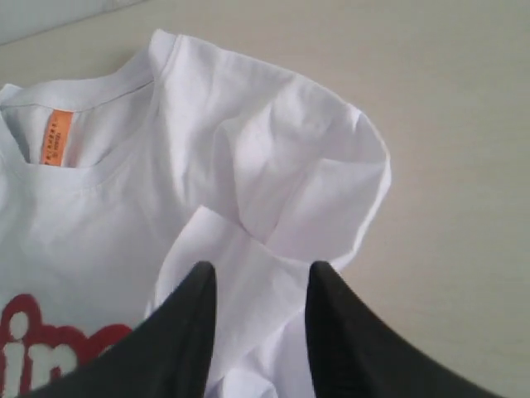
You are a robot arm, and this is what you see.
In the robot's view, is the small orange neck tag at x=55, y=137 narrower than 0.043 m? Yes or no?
Yes.
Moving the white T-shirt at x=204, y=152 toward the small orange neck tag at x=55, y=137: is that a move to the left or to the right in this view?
Left.
